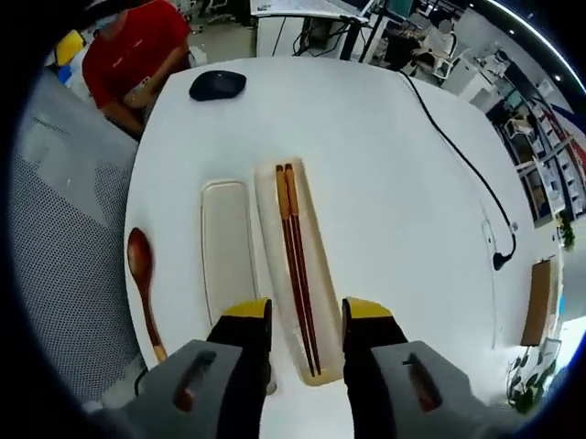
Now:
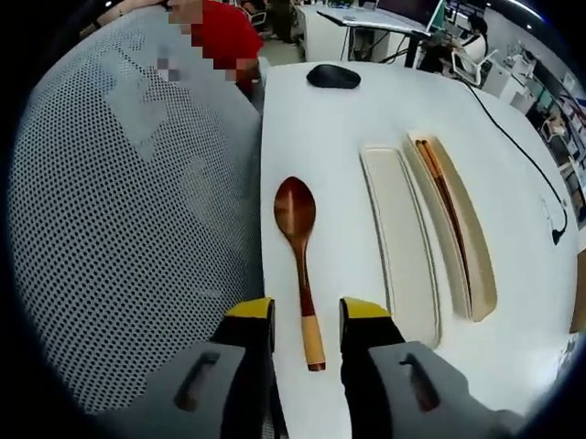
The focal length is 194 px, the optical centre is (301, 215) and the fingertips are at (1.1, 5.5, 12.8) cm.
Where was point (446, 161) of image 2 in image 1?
[307, 192]
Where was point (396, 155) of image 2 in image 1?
[242, 190]
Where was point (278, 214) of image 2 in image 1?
[128, 262]
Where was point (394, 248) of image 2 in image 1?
[218, 300]
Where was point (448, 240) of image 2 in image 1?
[283, 295]
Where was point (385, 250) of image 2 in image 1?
[210, 304]
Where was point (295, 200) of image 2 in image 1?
[135, 251]
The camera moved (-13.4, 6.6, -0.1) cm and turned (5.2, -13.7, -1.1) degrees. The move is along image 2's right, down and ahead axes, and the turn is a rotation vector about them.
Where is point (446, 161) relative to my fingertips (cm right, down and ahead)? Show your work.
Same point in image 1: (307, 192)
Lens distortion: too large to triangulate
Depth ≈ 19.2 cm
Right of the camera ≈ 18.7 cm
Down from the camera ≈ -7.0 cm
From the fingertips = (right, down, depth) − fingertips = (18.7, -7.0, 19.2) − (1.1, 5.5, 12.8) = (17.6, -12.5, 6.4) cm
Between the fingers? no
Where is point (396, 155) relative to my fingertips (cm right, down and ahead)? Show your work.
Same point in image 1: (242, 190)
Lens distortion: too large to triangulate
Depth ≈ 22.0 cm
Right of the camera ≈ 12.2 cm
Down from the camera ≈ -7.7 cm
From the fingertips = (right, down, depth) − fingertips = (12.2, -7.7, 22.0) − (1.1, 5.5, 12.8) = (11.1, -13.2, 9.2) cm
Between the fingers? no
